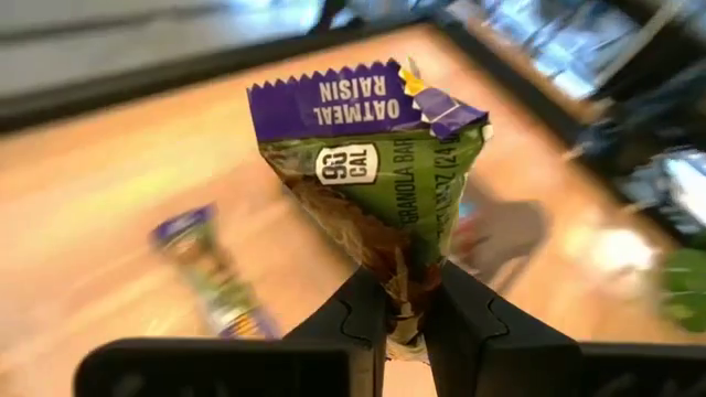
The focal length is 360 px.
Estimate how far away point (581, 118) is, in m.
0.56
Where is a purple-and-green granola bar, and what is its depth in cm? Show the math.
Pixel: (370, 165)
Opposite edges: (319, 222), (475, 109)
Size in pixels = sqrt((475 - 319)**2 + (222 - 109)**2) = 193 px
Physical size ~ 3.8 cm
Depth = focal length * physical size / size in pixels = 360 * 3.8 / 193 = 7.1 cm
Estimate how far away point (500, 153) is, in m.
0.46
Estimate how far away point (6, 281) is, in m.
0.21
